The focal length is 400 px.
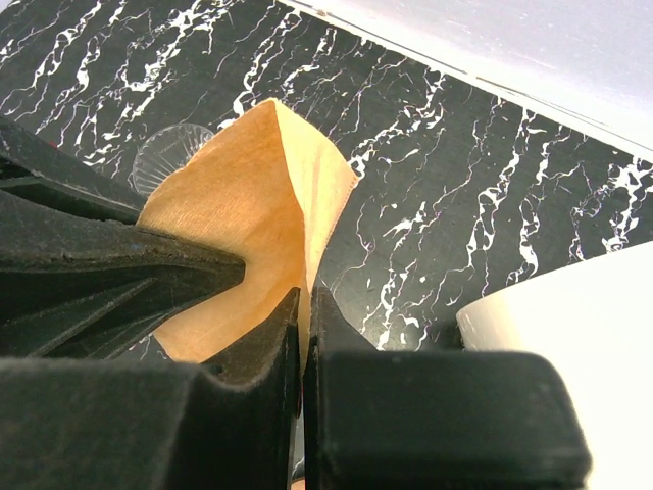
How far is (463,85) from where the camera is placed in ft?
1.666

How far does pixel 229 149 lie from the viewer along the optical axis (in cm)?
9.7

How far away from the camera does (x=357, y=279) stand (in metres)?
0.445

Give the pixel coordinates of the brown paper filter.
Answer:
(246, 195)

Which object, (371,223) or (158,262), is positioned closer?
(158,262)

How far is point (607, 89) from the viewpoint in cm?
45.8

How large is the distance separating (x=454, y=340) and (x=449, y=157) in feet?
0.703

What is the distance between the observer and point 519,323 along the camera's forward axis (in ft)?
0.786

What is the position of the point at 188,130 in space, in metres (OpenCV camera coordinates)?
(-0.172, -0.147, 0.495)

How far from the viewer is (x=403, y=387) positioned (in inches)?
1.25

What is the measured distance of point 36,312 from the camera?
0.096 metres

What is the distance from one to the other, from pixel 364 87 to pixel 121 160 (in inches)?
12.58

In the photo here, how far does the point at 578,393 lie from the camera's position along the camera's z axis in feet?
0.691

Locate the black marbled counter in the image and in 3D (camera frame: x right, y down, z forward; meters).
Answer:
[459,174], at (0.157, -0.088, 0.474)

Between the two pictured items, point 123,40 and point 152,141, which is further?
point 123,40

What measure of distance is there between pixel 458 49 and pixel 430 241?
0.256 m

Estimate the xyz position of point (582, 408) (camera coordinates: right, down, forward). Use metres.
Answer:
(0.134, 0.084, 0.209)

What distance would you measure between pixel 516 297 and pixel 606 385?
6.2 centimetres

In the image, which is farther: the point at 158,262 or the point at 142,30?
the point at 142,30
